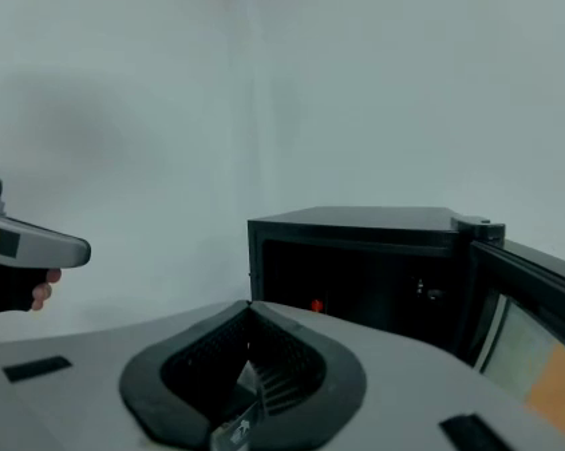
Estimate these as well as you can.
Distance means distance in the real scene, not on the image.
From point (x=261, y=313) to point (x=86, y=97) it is 678 millimeters.
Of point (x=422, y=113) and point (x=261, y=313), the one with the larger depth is point (x=422, y=113).
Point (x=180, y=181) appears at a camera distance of 601 millimeters.
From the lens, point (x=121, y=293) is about 466 millimeters away.
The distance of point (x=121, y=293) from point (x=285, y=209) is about 615 millimeters.
